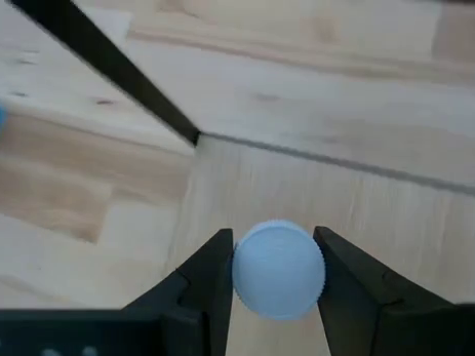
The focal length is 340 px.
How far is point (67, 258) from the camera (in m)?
0.239
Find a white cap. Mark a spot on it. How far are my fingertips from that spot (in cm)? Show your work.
Where the fingertips would meet: pixel (270, 244), depth ≈ 10.9 cm
White cap: pixel (278, 265), depth ≈ 9.1 cm
Forward = object depth - fingertip depth = 9.1 - 10.9 = -1.8 cm
Right of the fingertips ≈ 0.1 cm
Down from the fingertips ≈ 0.3 cm
Total distance = √(forward² + right² + down²) = √((-1.8)² + 0.1² + 0.3²) = 1.8 cm
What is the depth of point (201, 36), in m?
0.238
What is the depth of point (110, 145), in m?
0.243
